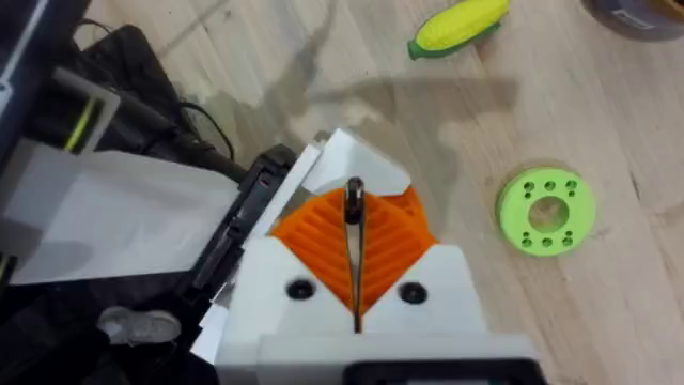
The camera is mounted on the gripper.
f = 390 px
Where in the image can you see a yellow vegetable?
<456, 26>
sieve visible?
No.
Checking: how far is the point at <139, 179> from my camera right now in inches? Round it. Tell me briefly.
From the viewpoint of this photo, the point at <139, 179> is 7 inches away.
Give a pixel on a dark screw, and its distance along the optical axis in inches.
<353, 198>, 7 inches
